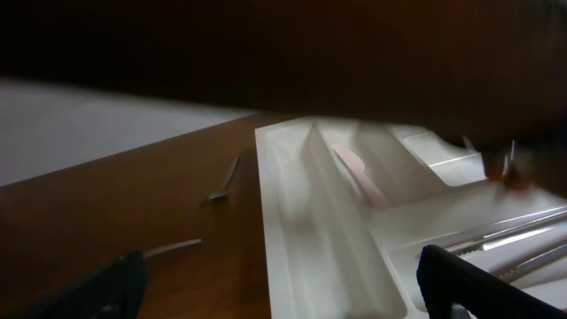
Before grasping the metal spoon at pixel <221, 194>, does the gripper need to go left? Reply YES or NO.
YES
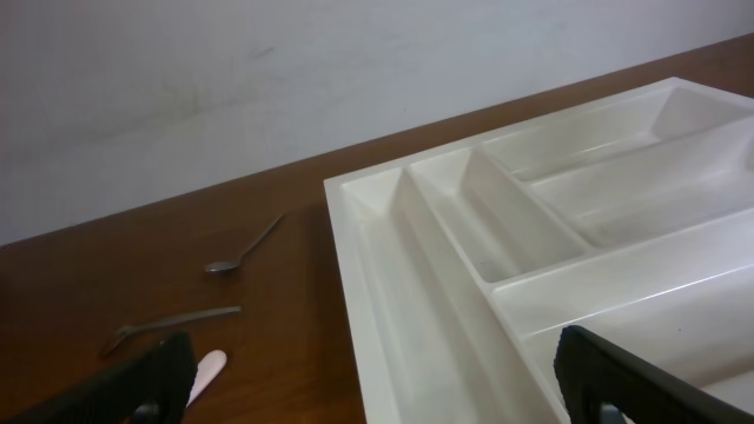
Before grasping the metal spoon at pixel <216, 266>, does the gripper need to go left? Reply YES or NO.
YES
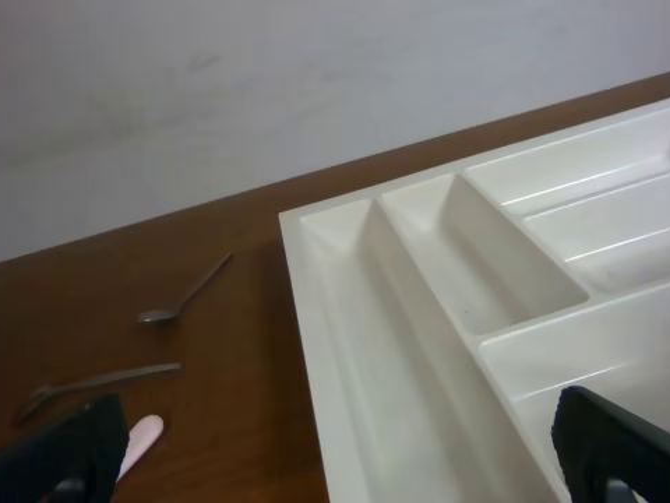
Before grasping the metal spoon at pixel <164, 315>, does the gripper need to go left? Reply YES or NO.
YES
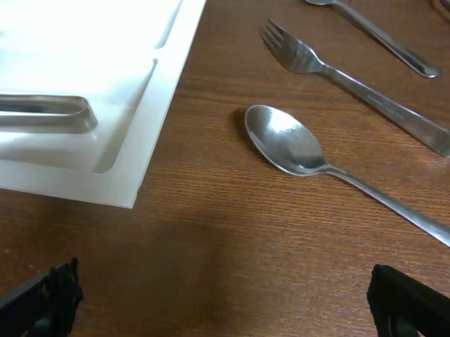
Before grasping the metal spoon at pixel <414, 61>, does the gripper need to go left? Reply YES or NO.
NO
